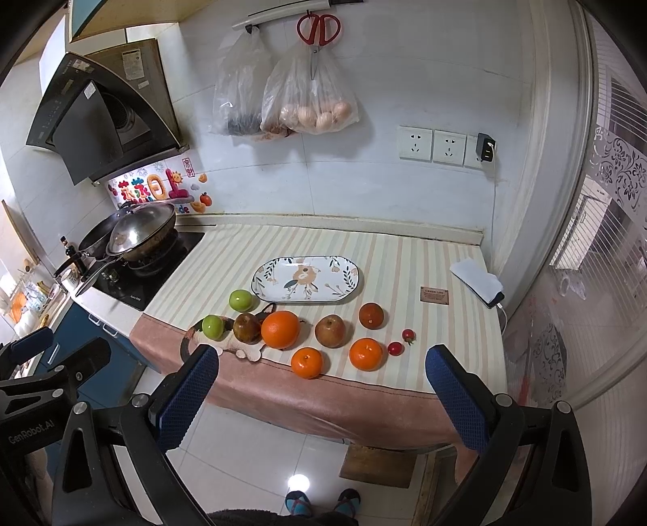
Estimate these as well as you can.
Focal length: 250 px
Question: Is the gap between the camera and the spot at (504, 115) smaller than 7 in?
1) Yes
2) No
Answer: 2

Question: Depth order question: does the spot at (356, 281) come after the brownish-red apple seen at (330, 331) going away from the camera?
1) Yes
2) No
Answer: 1

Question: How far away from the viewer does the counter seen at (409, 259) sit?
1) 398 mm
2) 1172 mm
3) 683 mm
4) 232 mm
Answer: 3

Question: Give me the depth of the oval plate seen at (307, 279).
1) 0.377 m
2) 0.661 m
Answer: 2

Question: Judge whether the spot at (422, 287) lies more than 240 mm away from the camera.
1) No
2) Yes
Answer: 2

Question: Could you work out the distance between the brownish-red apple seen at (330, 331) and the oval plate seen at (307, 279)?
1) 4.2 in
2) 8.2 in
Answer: 2

